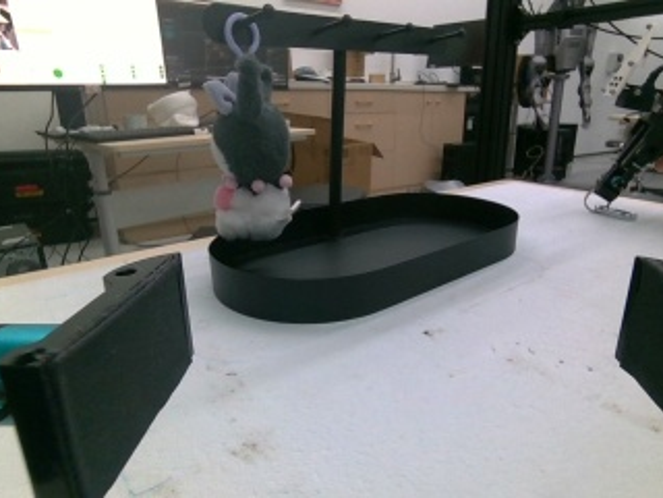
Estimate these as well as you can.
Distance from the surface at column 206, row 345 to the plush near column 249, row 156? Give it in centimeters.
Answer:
13.4 centimeters
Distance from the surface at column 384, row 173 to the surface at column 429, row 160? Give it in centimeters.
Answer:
44.3 centimeters
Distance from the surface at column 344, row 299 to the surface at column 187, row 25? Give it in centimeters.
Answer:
176.0 centimeters
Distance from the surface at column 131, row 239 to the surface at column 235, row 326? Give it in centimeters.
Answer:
231.0 centimeters
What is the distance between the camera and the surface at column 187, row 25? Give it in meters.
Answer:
1.705 meters
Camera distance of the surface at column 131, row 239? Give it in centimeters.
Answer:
236.7 centimeters
